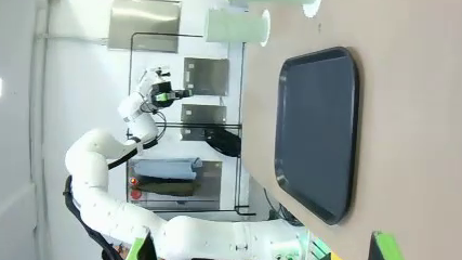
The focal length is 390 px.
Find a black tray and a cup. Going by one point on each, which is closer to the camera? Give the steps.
Black tray: at (319, 81), depth ~ 64.3 cm
Cup: at (225, 26), depth ~ 93.6 cm
Comparison: 64.3 < 93.6
Answer: black tray
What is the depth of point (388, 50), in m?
0.448
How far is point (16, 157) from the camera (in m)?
3.273
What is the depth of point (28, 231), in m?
3.526
